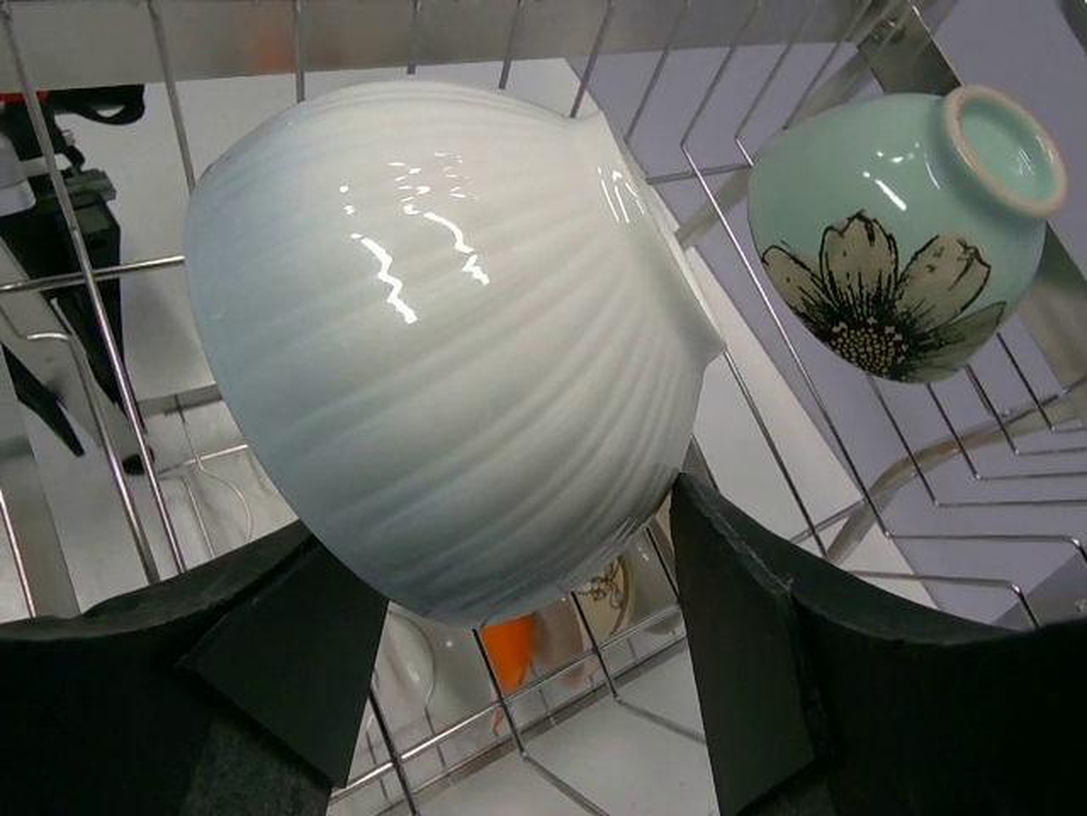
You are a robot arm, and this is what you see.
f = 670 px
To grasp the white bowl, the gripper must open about 6.9 cm.
